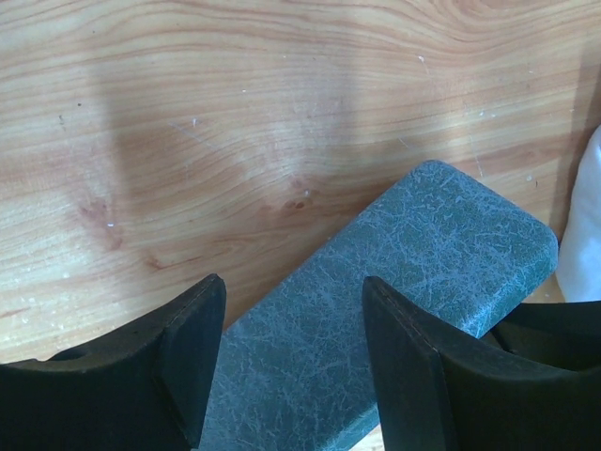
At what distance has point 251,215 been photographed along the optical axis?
19.8 cm

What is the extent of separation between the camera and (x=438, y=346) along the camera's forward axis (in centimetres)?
8.3

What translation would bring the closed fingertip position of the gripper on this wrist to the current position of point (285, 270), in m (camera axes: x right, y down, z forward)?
(-0.005, 0.003, 0.064)

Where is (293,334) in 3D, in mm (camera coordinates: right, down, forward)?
(-3, 45, 167)

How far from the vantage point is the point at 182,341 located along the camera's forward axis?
3.70 inches

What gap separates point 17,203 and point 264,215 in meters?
0.105

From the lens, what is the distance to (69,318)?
18.6 cm

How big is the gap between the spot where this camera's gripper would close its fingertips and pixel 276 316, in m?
0.031

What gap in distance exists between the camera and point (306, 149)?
19.5cm

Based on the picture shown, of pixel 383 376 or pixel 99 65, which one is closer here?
pixel 383 376

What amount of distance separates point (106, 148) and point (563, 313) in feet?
0.688

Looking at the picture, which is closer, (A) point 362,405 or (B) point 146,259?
(A) point 362,405

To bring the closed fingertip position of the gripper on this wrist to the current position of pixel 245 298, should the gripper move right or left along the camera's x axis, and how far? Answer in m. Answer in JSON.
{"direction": "left", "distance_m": 0.026}

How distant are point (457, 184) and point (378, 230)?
0.038 meters

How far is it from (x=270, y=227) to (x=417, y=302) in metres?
0.082

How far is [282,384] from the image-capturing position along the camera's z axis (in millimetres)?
157

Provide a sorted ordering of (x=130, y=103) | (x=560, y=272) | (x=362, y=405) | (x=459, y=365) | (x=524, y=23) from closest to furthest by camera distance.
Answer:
1. (x=459, y=365)
2. (x=362, y=405)
3. (x=130, y=103)
4. (x=524, y=23)
5. (x=560, y=272)

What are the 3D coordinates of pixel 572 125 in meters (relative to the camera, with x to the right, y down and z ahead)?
(0.161, -0.059, 0.241)

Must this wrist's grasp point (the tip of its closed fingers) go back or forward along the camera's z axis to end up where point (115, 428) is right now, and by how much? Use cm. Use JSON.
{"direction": "back", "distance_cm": 8.8}

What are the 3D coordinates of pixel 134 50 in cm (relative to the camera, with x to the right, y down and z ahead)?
(-6.6, -7.0, 16.0)

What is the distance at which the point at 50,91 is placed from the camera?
155 mm

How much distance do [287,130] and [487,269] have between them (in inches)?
4.11

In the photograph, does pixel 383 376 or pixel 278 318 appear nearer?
pixel 383 376

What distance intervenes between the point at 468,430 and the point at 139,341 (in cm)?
6.2

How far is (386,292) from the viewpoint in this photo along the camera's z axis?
0.122m

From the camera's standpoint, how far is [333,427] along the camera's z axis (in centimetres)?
14.5

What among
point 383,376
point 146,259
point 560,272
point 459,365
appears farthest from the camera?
point 560,272
